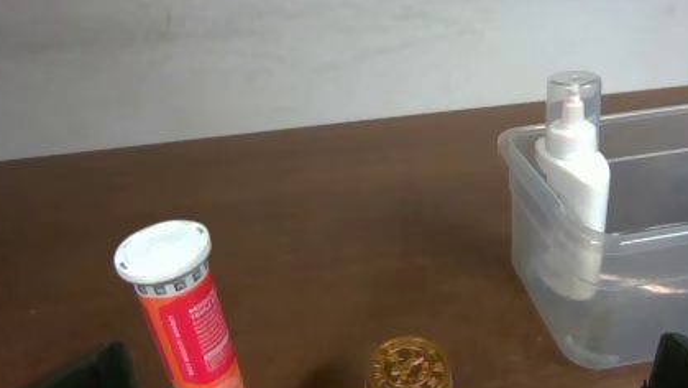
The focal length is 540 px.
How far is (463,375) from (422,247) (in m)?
0.125

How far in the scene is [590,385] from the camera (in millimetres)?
284

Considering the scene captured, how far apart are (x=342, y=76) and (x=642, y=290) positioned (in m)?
0.422

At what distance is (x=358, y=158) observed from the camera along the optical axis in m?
0.547

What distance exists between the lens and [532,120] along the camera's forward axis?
1.906ft

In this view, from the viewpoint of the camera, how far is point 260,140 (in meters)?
0.614

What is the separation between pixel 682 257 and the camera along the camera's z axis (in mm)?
239

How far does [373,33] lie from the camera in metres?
0.580

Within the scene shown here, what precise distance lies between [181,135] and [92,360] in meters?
0.571

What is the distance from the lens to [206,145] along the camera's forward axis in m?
0.616

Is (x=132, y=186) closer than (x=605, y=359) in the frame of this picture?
No

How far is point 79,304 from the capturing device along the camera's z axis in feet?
1.309

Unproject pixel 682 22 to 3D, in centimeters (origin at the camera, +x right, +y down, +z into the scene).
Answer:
(39.8, -20.2, 58.2)

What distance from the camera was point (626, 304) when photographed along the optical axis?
25.7 centimetres

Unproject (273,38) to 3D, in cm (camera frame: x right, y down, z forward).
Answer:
(-7.5, -16.7, 57.9)

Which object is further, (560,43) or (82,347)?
(560,43)

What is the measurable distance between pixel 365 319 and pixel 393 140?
26.9 cm

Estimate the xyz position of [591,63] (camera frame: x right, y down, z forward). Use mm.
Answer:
(295, -156, 604)

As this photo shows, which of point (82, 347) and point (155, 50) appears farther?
point (155, 50)

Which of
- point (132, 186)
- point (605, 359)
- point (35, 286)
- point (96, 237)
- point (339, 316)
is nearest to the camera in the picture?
point (605, 359)

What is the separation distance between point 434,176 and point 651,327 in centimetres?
25.9

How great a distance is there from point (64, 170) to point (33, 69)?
0.360ft

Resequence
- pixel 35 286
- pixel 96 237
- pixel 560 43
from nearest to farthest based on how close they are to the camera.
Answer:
pixel 35 286
pixel 96 237
pixel 560 43
